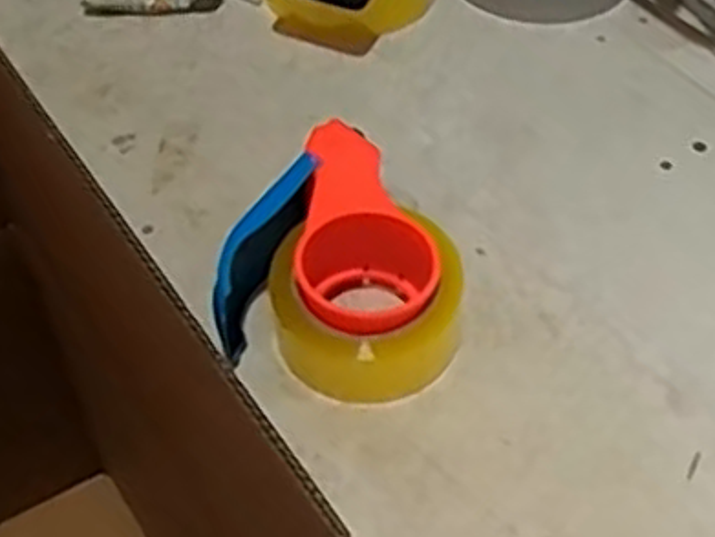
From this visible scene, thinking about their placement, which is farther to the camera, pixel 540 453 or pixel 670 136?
pixel 670 136

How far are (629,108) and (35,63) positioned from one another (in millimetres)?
436

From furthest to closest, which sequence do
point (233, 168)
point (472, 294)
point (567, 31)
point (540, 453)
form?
point (567, 31) > point (233, 168) > point (472, 294) > point (540, 453)

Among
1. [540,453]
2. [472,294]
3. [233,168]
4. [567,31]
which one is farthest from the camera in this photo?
[567,31]

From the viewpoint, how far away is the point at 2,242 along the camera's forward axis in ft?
2.97

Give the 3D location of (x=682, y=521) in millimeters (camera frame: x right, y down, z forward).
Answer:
(166, 129, 544)

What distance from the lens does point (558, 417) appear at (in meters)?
0.58

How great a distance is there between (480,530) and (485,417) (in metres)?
0.07

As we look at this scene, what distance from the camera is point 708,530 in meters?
0.54

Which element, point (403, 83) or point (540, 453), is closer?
point (540, 453)

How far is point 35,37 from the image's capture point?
81.6 cm

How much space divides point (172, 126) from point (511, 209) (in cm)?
23.8

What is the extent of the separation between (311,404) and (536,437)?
12.4 centimetres

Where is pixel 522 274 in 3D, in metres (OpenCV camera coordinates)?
(0.101, 0.004, 0.649)

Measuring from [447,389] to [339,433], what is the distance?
0.07 m

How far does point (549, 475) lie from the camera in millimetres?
562

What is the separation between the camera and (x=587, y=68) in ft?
2.54

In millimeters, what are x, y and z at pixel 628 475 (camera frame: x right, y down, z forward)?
(142, 109, 560)

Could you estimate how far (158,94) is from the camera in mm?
753

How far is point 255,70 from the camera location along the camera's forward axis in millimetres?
770

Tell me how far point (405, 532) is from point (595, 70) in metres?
0.39

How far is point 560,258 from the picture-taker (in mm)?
656

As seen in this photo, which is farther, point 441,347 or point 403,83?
point 403,83
